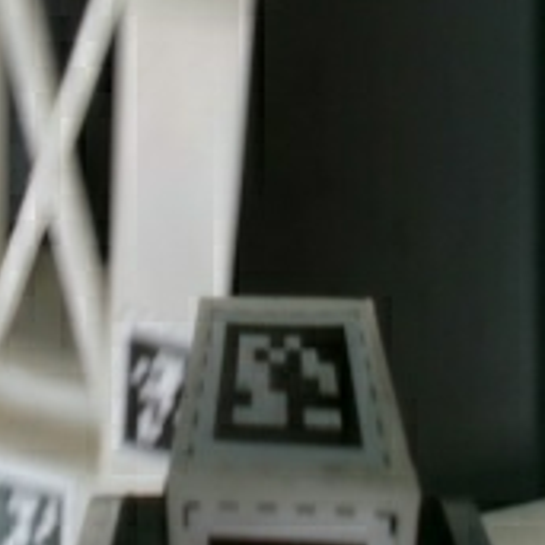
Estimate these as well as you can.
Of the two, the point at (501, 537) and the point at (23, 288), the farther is the point at (501, 537).
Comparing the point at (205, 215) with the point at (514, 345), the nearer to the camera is the point at (205, 215).
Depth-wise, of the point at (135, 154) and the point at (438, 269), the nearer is the point at (135, 154).
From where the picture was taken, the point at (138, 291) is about 12.5 centimetres away.
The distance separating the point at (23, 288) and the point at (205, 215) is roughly 5.7 centimetres.
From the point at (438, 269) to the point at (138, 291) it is 16.0 centimetres.
